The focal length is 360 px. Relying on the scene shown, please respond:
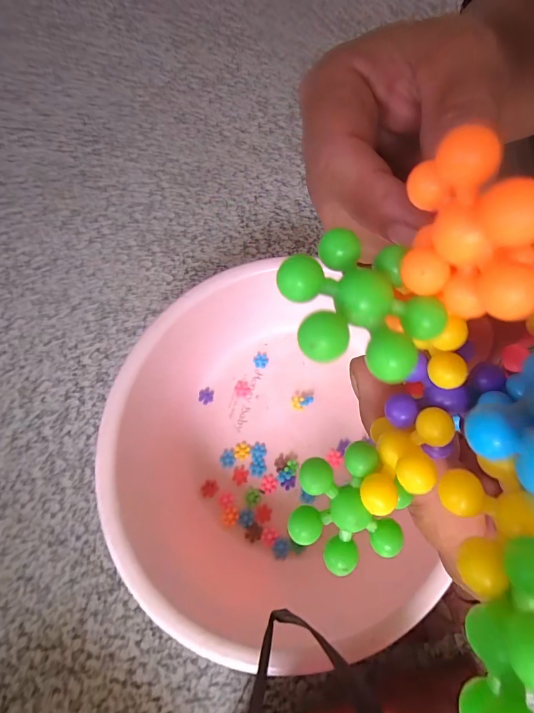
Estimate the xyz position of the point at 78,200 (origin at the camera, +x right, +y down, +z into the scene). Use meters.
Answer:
(-0.409, -0.356, 0.825)

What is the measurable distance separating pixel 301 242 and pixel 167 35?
80.3 centimetres

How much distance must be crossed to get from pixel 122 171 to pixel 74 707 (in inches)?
37.15

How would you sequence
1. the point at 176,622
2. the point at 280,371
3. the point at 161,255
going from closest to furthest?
the point at 176,622 → the point at 280,371 → the point at 161,255

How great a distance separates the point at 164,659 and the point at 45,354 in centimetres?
53.3

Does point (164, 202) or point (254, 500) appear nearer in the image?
point (254, 500)

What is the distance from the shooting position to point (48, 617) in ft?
2.12

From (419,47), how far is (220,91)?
983 millimetres

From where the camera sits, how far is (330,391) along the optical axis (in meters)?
0.66

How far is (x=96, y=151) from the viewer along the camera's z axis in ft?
2.83

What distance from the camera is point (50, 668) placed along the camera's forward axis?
0.64 metres

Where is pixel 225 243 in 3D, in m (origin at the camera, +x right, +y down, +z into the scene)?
(-0.081, -0.248, 0.756)

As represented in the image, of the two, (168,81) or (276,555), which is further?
(168,81)

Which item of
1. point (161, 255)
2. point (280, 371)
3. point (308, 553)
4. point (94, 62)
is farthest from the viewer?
point (94, 62)

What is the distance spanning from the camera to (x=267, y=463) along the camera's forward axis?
0.64 m

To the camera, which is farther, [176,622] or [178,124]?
[178,124]

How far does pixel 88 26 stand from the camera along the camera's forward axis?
1.00 meters

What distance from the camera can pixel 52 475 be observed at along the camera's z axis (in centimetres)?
69.0

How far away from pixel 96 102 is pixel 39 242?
421mm

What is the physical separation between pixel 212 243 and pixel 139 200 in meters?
0.21

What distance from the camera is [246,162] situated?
79.8 cm

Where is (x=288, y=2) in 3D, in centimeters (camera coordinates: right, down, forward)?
(6.5, -108.8, 95.2)

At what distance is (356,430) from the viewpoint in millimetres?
630
